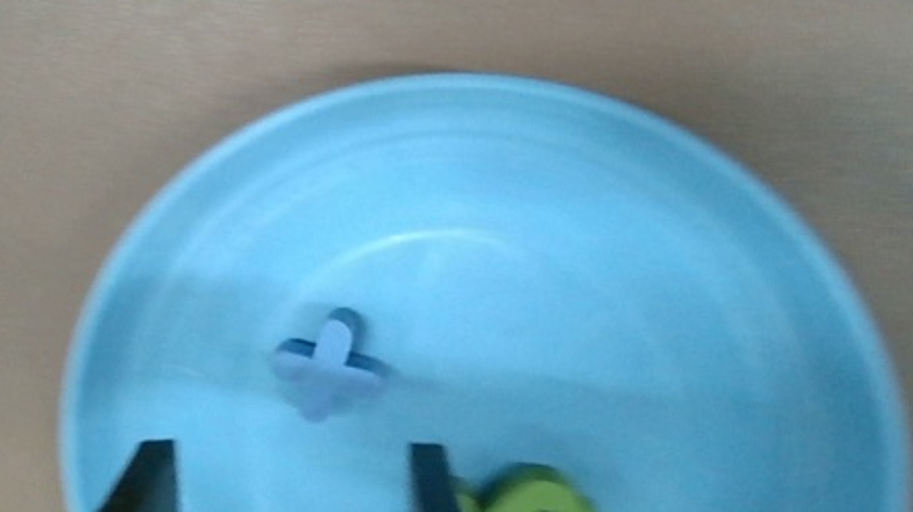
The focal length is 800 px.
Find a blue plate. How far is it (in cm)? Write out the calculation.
Location: (587, 300)
Edge pixels: (64, 390), (892, 379)
Span in pixels = √((892 - 64)² + (390 - 379)²) = 828 px
True span ≈ 19.2 cm
Depth = focal length × true span / span in pixels = 800 × 19.2 / 828 = 18.6 cm
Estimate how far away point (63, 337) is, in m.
0.23
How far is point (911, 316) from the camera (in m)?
0.20
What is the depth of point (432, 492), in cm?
13.8
